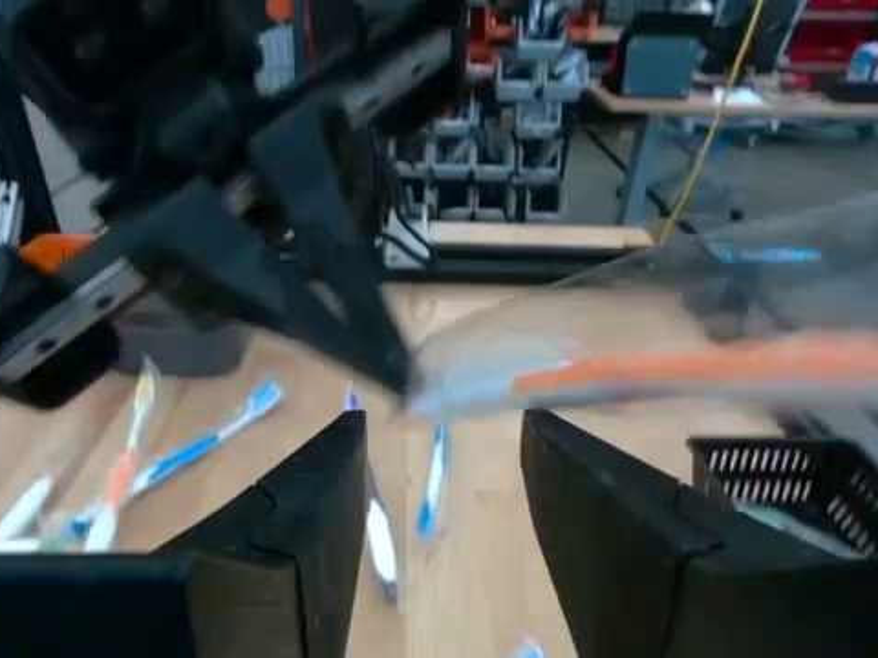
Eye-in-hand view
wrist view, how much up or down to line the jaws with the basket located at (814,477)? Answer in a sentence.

The TCP, moving up or down in the tool frame to center on the basket located at (814,477), needs to go 170mm down.

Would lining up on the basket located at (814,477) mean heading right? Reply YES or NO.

YES

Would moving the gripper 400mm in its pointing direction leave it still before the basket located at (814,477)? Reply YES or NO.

NO

